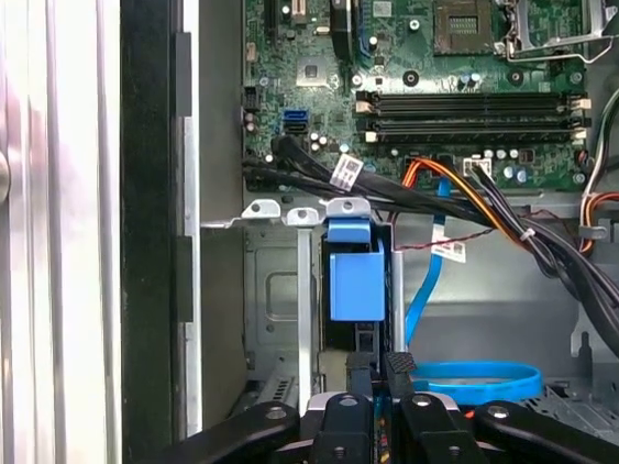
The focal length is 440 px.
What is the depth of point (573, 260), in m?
0.242
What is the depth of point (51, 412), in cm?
33.6
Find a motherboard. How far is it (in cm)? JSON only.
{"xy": [387, 56], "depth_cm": 31.7}
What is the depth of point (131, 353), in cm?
15.6
